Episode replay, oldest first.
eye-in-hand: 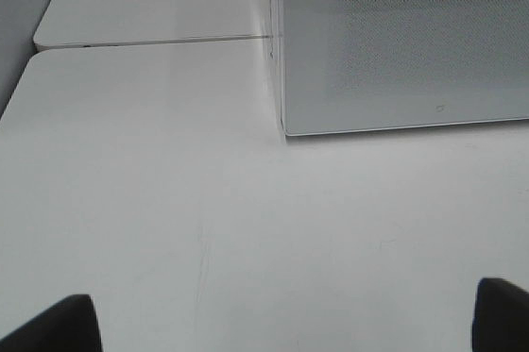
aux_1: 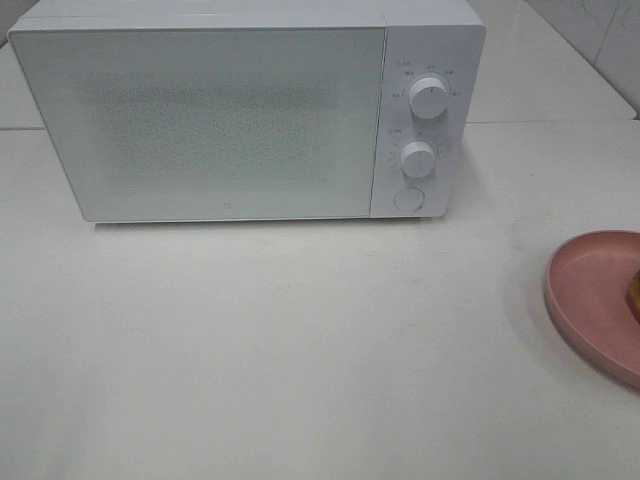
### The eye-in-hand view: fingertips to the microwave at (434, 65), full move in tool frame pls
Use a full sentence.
Getting the fingertips onto the microwave at (434, 65) requires moving 15.0 centimetres right, 3.7 centimetres up and 38.5 centimetres forward.

